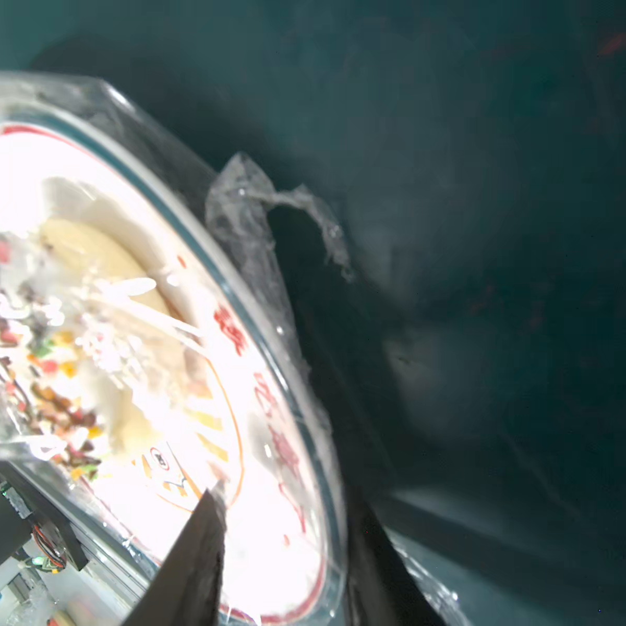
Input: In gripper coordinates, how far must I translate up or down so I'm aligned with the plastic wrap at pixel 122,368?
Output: Move the gripper 2.8 centimetres up.
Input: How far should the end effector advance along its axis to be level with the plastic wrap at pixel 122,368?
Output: I'd say 2.2 centimetres.
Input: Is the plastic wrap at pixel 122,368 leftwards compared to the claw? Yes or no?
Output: yes
